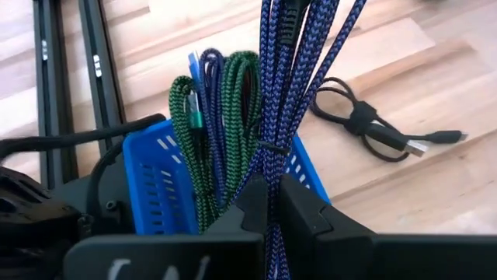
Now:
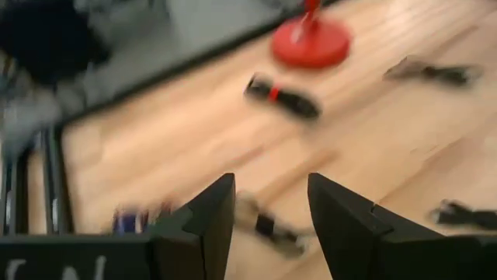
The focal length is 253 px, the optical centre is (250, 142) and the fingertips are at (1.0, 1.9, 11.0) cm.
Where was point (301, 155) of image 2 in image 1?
[424, 39]
